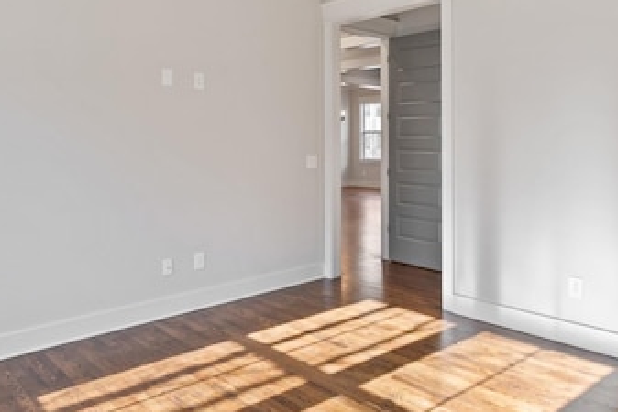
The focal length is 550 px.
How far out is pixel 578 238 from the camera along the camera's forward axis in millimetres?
3576

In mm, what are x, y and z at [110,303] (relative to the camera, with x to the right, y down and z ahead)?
(-1370, 651, 3904)

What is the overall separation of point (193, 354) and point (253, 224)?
1.41 metres

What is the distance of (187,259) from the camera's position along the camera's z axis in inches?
169

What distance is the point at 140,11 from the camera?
3777 mm

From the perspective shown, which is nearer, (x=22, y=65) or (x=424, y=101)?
(x=22, y=65)

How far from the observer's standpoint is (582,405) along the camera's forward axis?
2906mm

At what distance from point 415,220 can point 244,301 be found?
2.15m

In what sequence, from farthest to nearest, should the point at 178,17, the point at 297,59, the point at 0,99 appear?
the point at 297,59 > the point at 178,17 > the point at 0,99

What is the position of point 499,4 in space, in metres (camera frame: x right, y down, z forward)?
(1.34, -1.43, 3.75)

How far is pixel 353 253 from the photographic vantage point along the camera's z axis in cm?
655

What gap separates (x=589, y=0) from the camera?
3.33m

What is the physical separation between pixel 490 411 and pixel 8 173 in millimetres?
2997

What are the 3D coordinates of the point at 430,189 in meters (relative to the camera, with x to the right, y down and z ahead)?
(1.23, -0.19, 5.65)

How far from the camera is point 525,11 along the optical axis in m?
3.63

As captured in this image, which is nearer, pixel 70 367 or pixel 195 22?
pixel 70 367

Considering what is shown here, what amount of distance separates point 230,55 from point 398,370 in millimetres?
2660

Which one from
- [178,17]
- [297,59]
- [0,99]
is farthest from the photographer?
[297,59]

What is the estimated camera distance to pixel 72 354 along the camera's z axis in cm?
354

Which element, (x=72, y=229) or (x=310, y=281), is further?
(x=310, y=281)

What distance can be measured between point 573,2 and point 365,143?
11.6 m

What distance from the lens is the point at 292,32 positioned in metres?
4.79

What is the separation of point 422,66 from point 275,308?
2860mm
